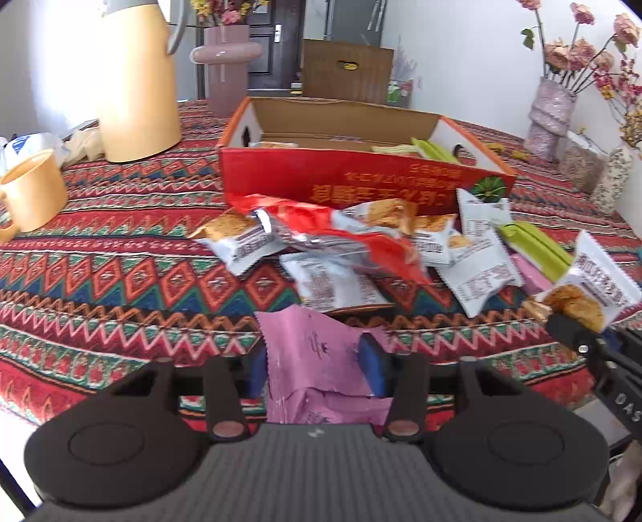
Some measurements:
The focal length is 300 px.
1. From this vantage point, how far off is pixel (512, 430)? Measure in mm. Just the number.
49
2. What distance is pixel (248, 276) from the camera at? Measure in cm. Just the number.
22.9
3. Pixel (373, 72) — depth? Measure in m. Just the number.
1.083
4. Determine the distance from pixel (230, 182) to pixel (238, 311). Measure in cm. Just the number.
12.9
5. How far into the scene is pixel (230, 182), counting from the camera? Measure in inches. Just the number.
10.4
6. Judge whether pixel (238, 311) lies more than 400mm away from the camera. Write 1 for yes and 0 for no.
0
